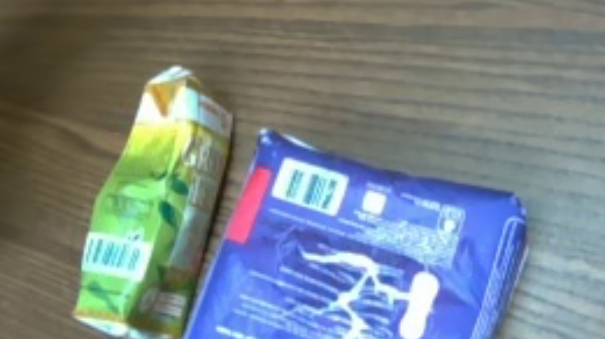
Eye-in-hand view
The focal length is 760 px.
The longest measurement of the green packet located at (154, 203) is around 136 mm.
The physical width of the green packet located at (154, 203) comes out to 57 mm.
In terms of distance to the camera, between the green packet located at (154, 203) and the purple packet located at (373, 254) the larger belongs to the green packet.
